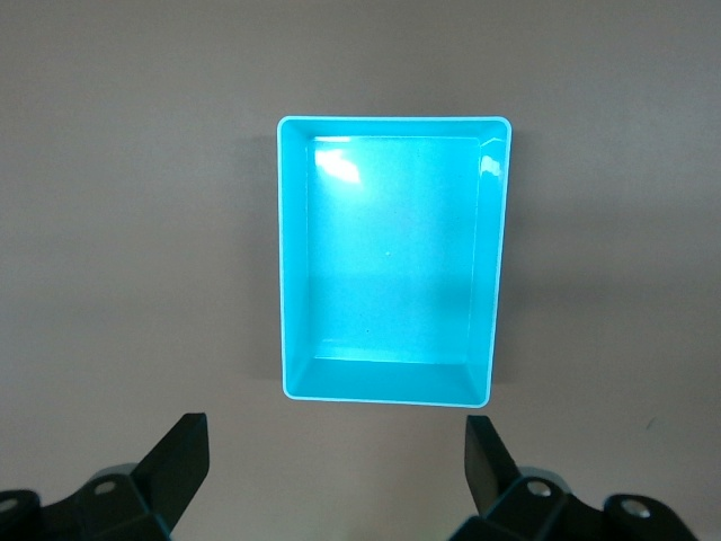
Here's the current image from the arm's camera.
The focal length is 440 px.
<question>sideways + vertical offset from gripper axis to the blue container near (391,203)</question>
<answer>right: 4.5 cm and up: 11.9 cm</answer>
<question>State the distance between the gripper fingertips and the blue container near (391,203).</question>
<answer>42.9 cm</answer>
